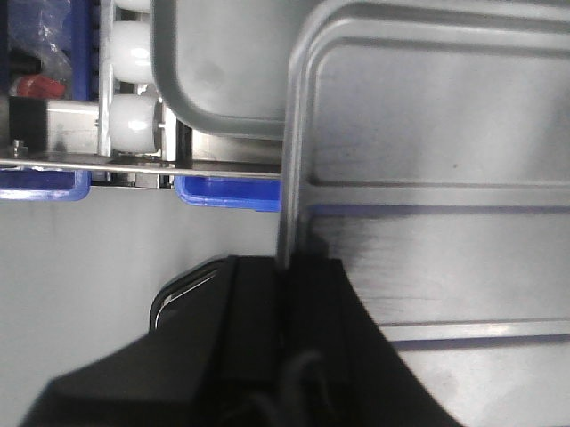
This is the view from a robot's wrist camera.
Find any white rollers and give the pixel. (129,45)
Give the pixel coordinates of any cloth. no cloth visible
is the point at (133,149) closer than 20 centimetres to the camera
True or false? false
